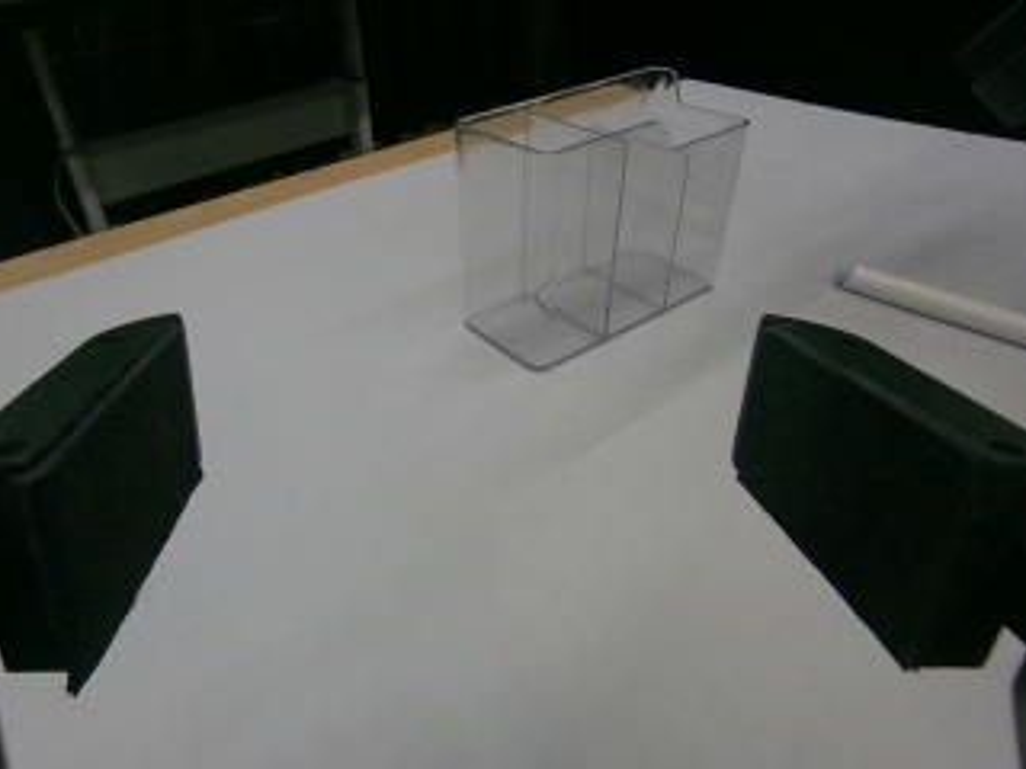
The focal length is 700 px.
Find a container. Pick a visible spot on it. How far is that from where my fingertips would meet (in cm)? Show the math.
Where the fingertips would meet: at (451, 354), depth ≈ 10.8 cm
Container: at (597, 209), depth ≈ 28.6 cm
Forward = object depth - fingertip depth = 28.6 - 10.8 = 17.8 cm
Right of the fingertips ≈ 6.8 cm
Down from the fingertips ≈ -6.7 cm
Straight-line distance = √(forward² + right² + down²) = √(17.8² + 6.8² + (-6.7)²) = 20.2 cm
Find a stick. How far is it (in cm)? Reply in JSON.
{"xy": [969, 312], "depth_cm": 32.1}
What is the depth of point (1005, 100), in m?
0.264
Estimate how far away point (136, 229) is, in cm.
53.2
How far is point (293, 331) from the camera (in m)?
0.370
